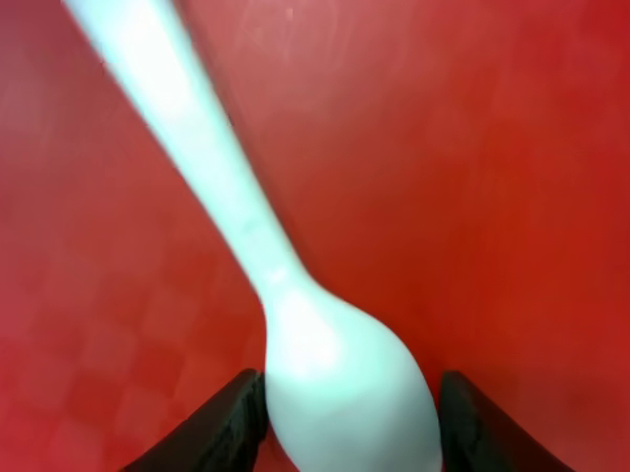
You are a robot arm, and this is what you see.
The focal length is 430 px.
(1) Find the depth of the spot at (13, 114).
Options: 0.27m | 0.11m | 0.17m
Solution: 0.11m
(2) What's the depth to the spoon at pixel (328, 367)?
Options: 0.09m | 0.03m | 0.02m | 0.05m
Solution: 0.09m
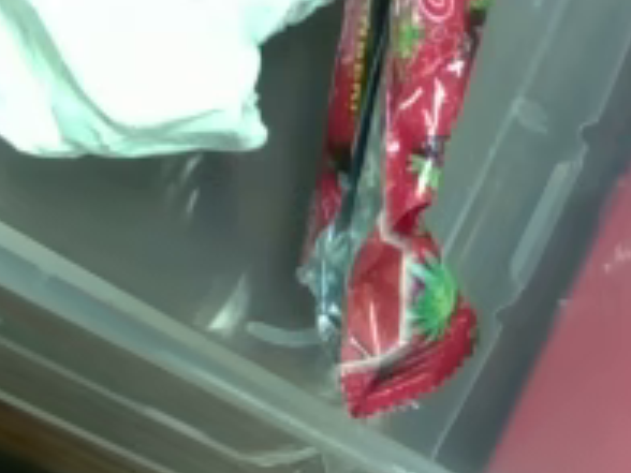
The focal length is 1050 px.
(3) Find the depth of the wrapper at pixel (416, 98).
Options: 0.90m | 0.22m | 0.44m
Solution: 0.22m
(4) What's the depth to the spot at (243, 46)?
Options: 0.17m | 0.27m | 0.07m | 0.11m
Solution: 0.17m
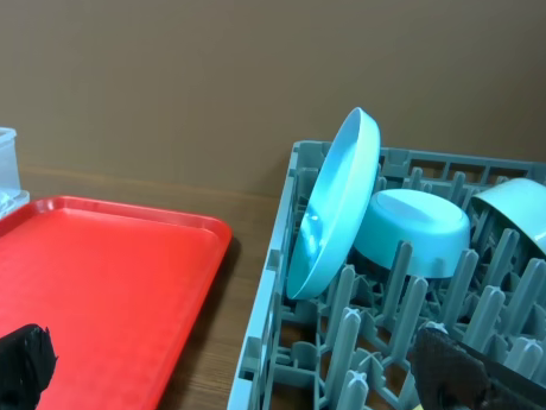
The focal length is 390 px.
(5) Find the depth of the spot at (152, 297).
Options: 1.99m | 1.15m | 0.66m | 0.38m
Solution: 0.38m
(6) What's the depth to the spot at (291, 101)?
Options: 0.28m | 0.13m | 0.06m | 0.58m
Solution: 0.58m
